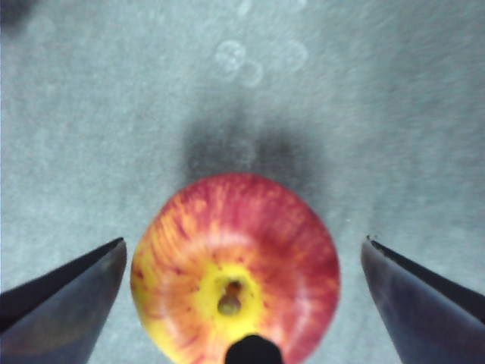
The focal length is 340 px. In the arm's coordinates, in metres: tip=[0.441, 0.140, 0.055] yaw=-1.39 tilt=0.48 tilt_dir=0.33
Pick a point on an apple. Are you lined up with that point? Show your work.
Apple: at (235, 259)
Spot straight below the gripper: (248, 246)
Offset right in the image ≈ -0.003 m
Offset up in the image ≈ -0.003 m
Image right, in the arm's axes = (cos(yaw), sin(yaw)) = (cos(-1.39), sin(-1.39)) = (0.180, -0.984)
Image up, in the arm's axes = (-sin(yaw), cos(yaw)) = (0.984, 0.180)
Move = offset right × image right + offset up × image up = -0.003 × (0.180, -0.984) + (-0.003) × (0.984, 0.180) = (-0.003, 0.002) m
New position = tip + move = (0.441, 0.140) + (-0.003, 0.002) = (0.438, 0.142) m
Length of the move = √((-0.003)² + 0.002²) = 0.004 m
Lined up (within 0.02 m)? 0.004 < 0.02, so yes
